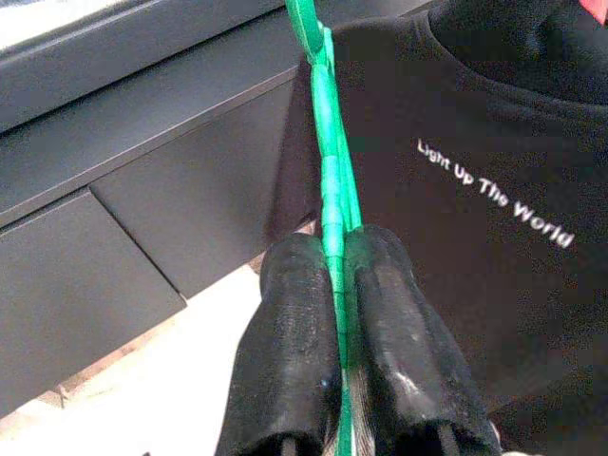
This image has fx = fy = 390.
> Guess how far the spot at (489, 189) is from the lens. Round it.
Approximately 10 inches
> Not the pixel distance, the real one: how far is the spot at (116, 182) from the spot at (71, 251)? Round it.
Approximately 4 inches
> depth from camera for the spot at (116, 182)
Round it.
Approximately 19 inches
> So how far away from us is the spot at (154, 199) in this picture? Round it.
Approximately 21 inches
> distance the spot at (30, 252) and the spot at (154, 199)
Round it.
Approximately 6 inches
